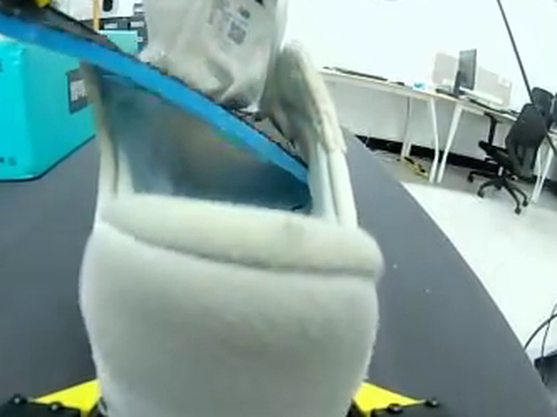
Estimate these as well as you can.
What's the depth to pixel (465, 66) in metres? The depth is 2.59 meters.
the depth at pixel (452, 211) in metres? 2.26 meters.
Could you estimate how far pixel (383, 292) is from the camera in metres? It's 0.22 meters away.
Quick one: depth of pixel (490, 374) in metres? Around 0.16 meters.
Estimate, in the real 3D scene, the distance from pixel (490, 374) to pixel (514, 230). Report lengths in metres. They're about 2.63 meters apart.
